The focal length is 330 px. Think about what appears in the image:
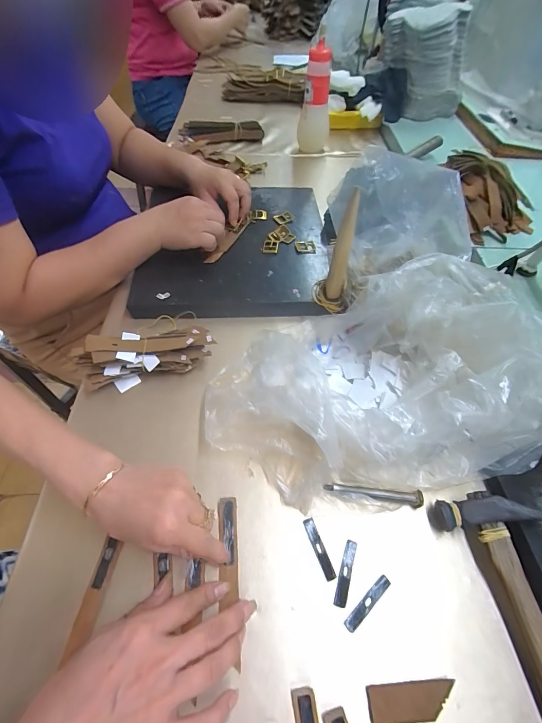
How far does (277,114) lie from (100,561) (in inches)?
38.46

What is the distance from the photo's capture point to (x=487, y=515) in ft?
0.98

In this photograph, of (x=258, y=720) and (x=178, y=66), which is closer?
(x=258, y=720)

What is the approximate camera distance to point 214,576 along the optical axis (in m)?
0.29

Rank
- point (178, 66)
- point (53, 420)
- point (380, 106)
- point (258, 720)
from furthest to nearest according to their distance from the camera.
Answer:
point (178, 66)
point (380, 106)
point (53, 420)
point (258, 720)

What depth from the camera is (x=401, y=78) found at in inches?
29.19

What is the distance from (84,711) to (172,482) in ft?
0.45

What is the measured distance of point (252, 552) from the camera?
304 millimetres

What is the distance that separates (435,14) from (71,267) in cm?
83.1

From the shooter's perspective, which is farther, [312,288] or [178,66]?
[178,66]

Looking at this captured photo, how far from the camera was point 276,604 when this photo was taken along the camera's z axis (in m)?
0.28

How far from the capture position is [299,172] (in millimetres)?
717

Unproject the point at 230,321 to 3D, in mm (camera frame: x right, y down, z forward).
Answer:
(-57, -57, 464)

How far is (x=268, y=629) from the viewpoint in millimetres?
274

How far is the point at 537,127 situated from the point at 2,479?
1.64 m

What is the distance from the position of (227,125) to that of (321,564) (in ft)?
2.76

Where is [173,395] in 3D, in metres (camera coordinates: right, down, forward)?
(-0.118, 0.041, 0.394)

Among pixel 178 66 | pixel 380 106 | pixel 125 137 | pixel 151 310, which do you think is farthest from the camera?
pixel 178 66

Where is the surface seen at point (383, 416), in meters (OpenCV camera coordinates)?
(0.106, 0.052, 0.310)

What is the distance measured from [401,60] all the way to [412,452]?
2.805ft

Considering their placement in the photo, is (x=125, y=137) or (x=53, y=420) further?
(x=125, y=137)

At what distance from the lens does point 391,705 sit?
24.9cm

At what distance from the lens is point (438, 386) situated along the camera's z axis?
32.1 centimetres
